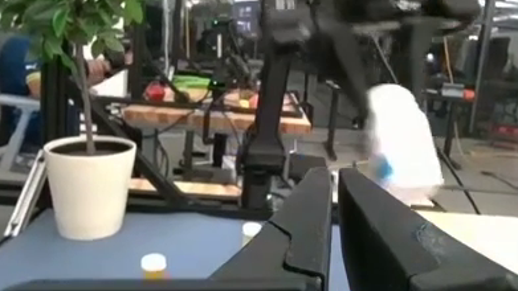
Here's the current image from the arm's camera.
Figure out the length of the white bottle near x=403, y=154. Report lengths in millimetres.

93 mm

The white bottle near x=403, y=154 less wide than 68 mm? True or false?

true

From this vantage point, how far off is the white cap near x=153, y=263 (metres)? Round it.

0.50 m

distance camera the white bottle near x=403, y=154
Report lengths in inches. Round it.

12 in

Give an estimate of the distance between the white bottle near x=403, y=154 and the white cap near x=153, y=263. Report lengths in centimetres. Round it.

35 cm

